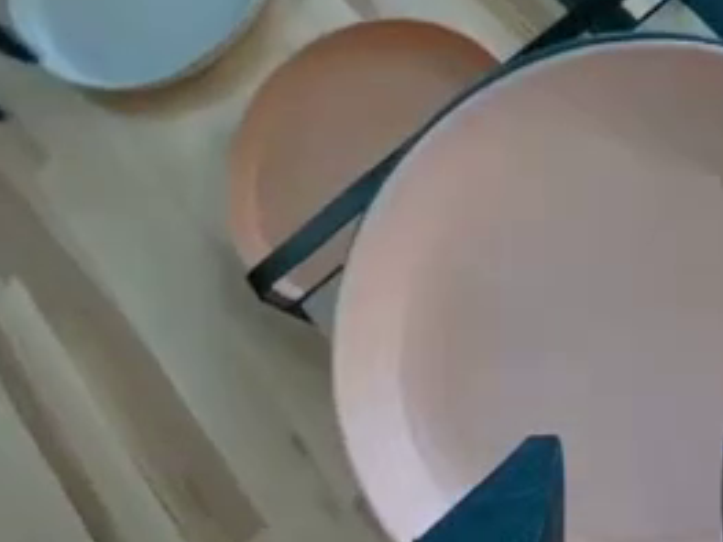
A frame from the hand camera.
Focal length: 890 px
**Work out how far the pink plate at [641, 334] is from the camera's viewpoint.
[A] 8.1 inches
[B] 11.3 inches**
B

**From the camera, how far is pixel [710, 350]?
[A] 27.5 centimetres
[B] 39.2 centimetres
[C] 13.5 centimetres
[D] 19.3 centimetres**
A

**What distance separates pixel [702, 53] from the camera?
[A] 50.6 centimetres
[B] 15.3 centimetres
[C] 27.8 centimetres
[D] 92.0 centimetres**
C

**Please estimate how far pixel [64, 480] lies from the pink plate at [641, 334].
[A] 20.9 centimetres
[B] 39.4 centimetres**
B

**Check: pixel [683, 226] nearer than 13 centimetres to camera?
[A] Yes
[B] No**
B

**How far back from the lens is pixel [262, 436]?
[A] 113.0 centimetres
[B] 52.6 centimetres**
B

